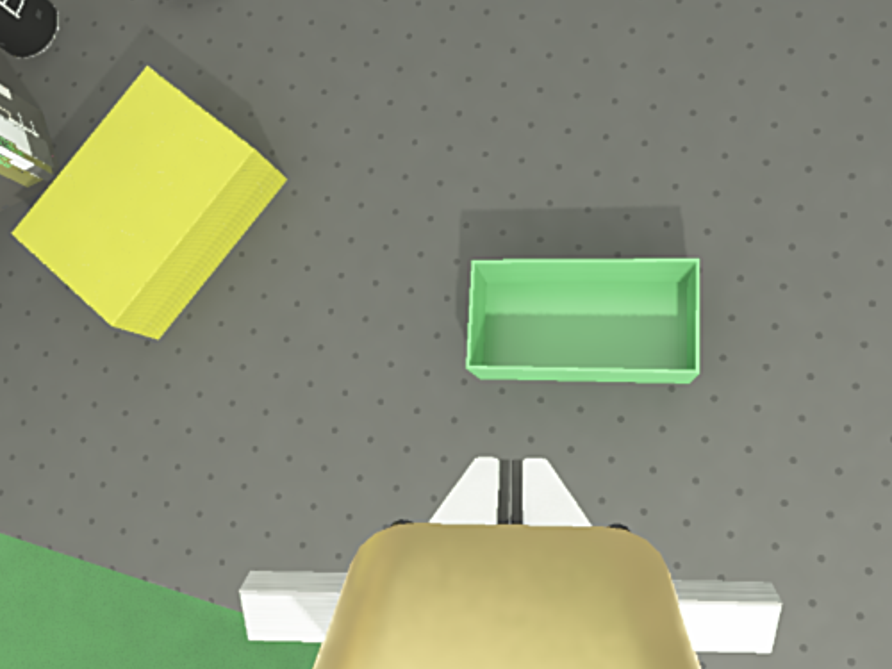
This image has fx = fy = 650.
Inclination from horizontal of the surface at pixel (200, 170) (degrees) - 0 deg
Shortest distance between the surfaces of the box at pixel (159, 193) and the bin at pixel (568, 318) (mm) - 166 mm
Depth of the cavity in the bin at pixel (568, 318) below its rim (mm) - 42 mm
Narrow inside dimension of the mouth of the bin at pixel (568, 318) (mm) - 63 mm
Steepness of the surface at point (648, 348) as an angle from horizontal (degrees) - 0 deg
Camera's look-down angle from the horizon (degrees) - 72 deg
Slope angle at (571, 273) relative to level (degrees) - 89 deg
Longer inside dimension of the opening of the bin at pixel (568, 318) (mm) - 129 mm
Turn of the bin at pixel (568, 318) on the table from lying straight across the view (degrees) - 3 deg
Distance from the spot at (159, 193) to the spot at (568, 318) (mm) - 282 mm
